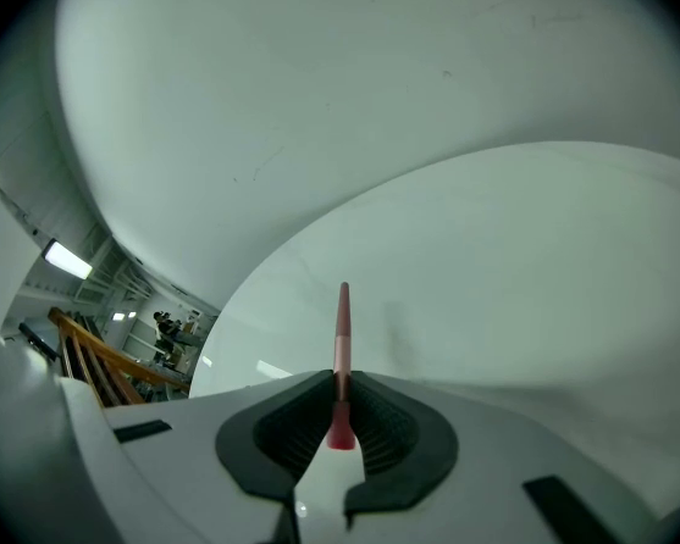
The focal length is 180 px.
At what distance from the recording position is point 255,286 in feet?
1.579

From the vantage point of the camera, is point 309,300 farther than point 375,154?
No

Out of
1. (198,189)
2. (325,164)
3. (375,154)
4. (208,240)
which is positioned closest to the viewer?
(375,154)

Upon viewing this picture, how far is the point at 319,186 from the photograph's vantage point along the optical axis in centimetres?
40.2

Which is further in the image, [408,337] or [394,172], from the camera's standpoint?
[394,172]

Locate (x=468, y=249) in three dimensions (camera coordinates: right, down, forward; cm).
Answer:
(12.3, -2.3, 15.7)

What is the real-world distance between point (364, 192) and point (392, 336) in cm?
31.9

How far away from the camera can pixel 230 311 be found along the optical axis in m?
0.520

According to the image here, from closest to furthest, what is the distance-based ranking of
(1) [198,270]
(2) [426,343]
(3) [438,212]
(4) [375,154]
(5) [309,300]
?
1. (2) [426,343]
2. (3) [438,212]
3. (5) [309,300]
4. (4) [375,154]
5. (1) [198,270]

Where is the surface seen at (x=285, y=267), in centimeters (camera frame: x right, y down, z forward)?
(-12.4, -1.0, 41.1)

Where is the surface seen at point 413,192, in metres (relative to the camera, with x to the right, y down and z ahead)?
(0.115, -0.128, 0.271)

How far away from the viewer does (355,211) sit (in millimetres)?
350

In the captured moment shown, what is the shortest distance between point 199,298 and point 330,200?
2.980 m

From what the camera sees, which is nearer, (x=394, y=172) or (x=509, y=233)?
(x=509, y=233)

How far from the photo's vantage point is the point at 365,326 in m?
0.183

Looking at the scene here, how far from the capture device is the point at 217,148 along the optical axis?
37.2 cm

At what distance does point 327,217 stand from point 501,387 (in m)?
0.418

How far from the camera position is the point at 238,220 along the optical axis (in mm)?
592

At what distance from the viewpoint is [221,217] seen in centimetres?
60.9

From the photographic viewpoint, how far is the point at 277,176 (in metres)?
0.410

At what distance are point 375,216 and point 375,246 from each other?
7.5 centimetres

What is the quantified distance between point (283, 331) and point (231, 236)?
601 millimetres

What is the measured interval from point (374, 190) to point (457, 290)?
28.0 cm
